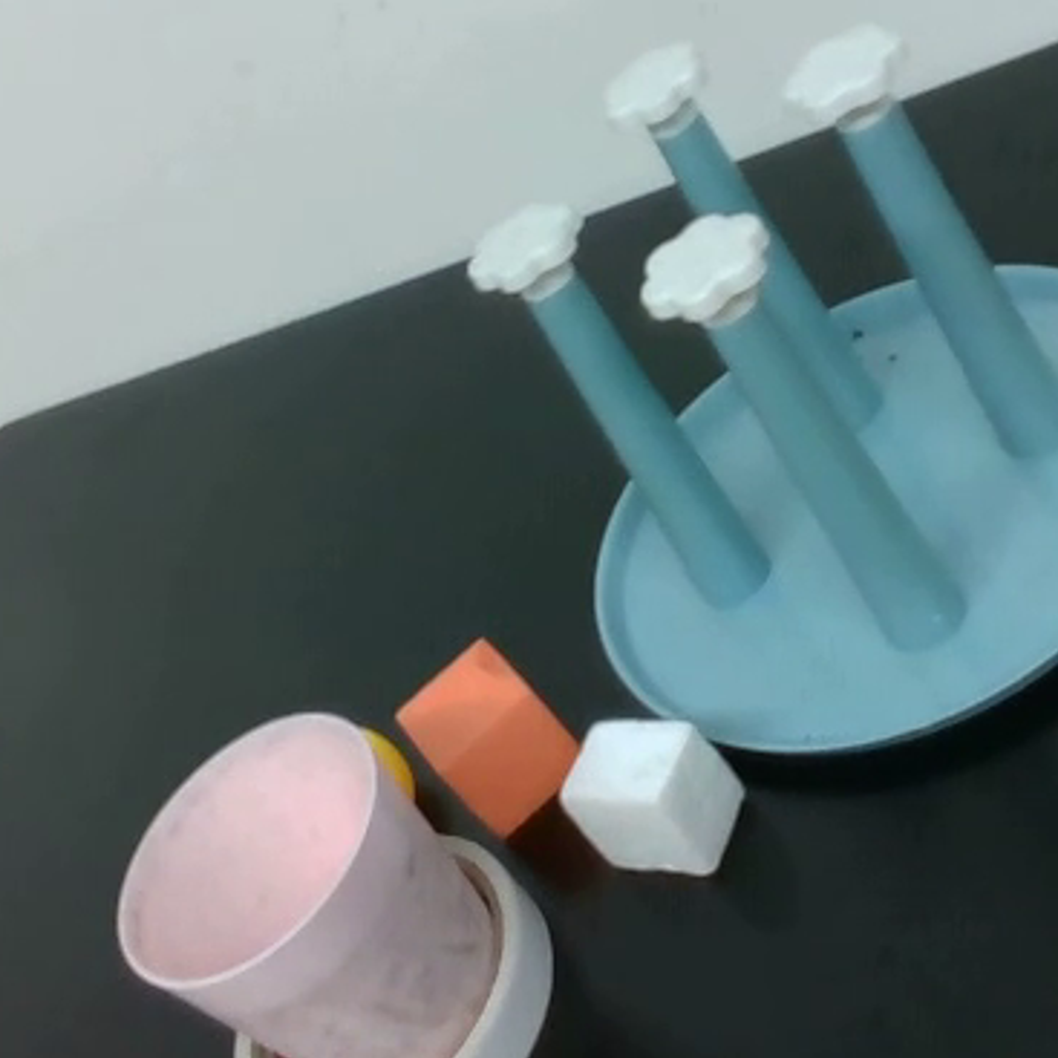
Moving the center of a region of interest from the cup over to the orange block at (479, 725), is the horizontal move to the right or left? Answer in JSON.
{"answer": "right"}
Project the centers of the cup and the orange block at (479, 725) onto the image's horizontal axis. Which end of the resulting interval, left or right, comes from the orange block at (479, 725)? Answer in JSON.
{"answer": "right"}
If a camera's view just spans the orange block at (479, 725), would the cup at that same distance fit inside it too? Answer in JSON.
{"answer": "no"}
Which of the cup or the orange block at (479, 725) would throw a shadow covering more area if both stood equally far from a single light? Answer in JSON.
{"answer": "the cup"}
